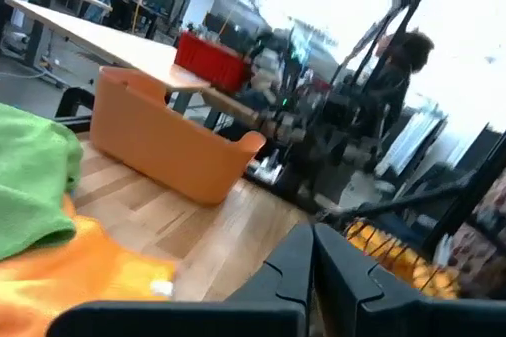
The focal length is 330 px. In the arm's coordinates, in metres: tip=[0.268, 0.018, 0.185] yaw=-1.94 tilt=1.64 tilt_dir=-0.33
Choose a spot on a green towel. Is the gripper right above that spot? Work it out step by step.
Green towel: at (21, 149)
Going straight down, the gripper lands: below the image
Gap right in the image ≈ -0.199 m
Gap up in the image ≈ 0.157 m
Image right, in the arm's axes = (cos(yaw), sin(yaw)) = (cos(-1.94), sin(-1.94)) = (-0.361, -0.933)
Image up, in the arm's axes = (-sin(yaw), cos(yaw)) = (0.933, -0.361)
Move = gap right · image right + gap up · image up = -0.199 · (-0.361, -0.933) + 0.157 · (0.933, -0.361) = (0.218, 0.129) m
Goal = tip + move = (0.268, 0.018) + (0.218, 0.129) = (0.486, 0.147) m
Distance to move = √(0.218² + 0.129²) = 0.253 m
Lined up (within 0.02 m)? 0.253 ≥ 0.02, so no
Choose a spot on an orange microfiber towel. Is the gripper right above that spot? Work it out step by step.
Orange microfiber towel: at (21, 290)
Going straight down, the gripper lands: below the image
Gap right in the image ≈ -0.130 m
Gap up in the image ≈ 0.095 m
Image right, in the arm's axes = (cos(yaw), sin(yaw)) = (cos(-1.94), sin(-1.94)) = (-0.361, -0.933)
Image up, in the arm's axes = (-sin(yaw), cos(yaw)) = (0.933, -0.361)
Move = gap right · image right + gap up · image up = -0.130 · (-0.361, -0.933) + 0.095 · (0.933, -0.361) = (0.136, 0.087) m
Goal = tip + move = (0.268, 0.018) + (0.136, 0.087) = (0.404, 0.105) m
Distance to move = √(0.136² + 0.087²) = 0.161 m
Lined up (within 0.02 m)? 0.161 ≥ 0.02, so no
